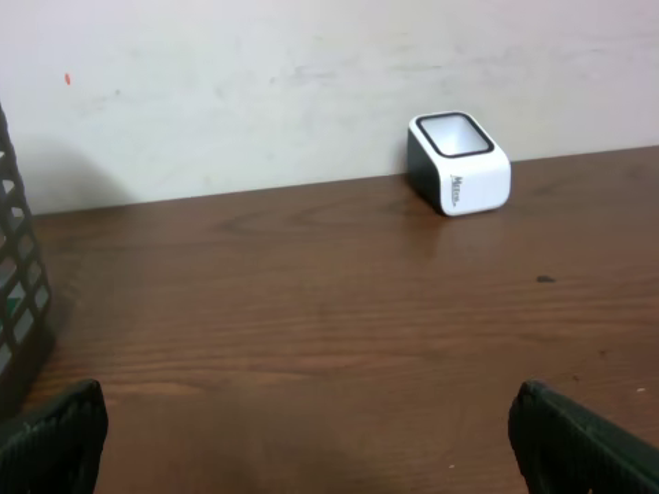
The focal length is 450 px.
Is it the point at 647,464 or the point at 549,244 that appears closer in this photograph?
the point at 647,464

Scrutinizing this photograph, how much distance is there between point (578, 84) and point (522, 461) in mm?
657

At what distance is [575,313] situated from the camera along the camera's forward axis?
0.370m

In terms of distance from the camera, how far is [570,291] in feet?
1.297

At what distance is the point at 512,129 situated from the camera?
2.082ft

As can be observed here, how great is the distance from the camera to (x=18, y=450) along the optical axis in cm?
6.8

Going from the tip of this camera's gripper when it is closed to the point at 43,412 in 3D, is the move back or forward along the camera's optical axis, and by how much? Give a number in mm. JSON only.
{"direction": "back", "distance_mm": 19}

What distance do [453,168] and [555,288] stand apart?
0.548 feet

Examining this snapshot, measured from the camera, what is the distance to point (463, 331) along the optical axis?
356 mm

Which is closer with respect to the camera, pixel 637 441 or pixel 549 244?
pixel 637 441

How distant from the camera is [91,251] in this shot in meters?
0.485

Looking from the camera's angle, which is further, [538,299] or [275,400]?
[538,299]

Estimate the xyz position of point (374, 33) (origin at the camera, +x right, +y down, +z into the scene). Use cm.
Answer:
(5.3, -25.8, 54.1)

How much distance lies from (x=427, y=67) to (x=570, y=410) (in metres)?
0.562

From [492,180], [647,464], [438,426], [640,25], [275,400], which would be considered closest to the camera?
[647,464]

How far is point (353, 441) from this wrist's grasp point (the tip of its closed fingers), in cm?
20.0

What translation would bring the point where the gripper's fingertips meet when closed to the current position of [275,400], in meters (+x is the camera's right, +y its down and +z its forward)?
(-0.031, 0.071, 0.209)

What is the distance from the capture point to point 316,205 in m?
0.561

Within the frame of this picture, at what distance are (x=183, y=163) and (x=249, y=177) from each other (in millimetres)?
89

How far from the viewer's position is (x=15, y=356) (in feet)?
0.978

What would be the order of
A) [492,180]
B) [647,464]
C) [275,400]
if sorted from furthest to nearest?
[492,180]
[275,400]
[647,464]

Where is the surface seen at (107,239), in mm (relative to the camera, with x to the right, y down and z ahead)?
(-261, -9, 509)

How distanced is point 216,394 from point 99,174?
1.310 ft

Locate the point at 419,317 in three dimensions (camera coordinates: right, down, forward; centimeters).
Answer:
(7.3, 5.8, 37.1)

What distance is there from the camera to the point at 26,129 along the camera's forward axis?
0.528 meters

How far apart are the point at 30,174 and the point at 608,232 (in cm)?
68.7

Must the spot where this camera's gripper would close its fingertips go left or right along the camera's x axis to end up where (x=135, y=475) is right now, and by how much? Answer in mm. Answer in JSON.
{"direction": "left", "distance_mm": 109}
